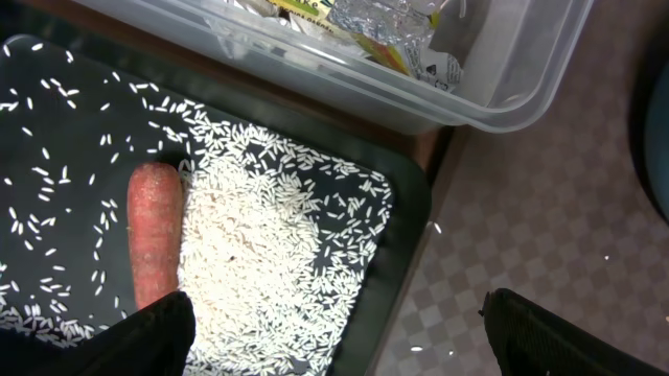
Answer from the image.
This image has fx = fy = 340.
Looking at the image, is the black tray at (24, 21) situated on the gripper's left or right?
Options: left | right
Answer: left
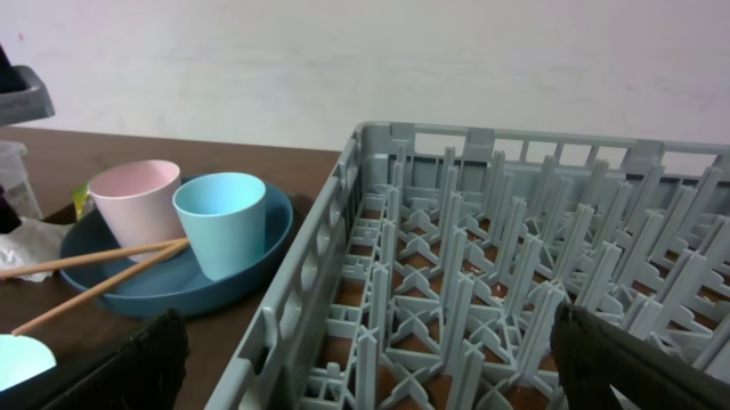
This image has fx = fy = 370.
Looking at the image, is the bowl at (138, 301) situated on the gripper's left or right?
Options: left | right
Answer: left
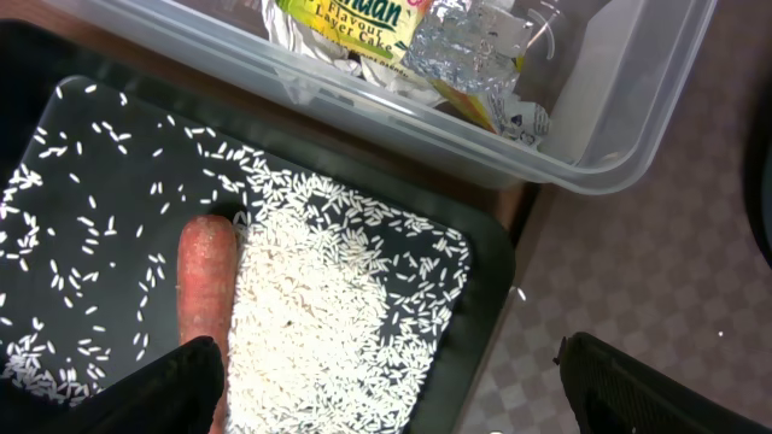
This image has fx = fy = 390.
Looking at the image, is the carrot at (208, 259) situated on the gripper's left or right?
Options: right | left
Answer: left
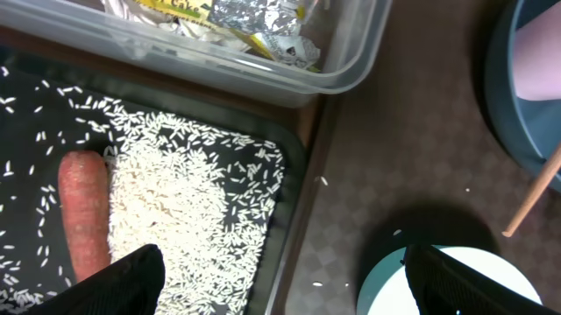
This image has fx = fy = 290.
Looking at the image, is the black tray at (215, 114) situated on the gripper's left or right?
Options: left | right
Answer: left
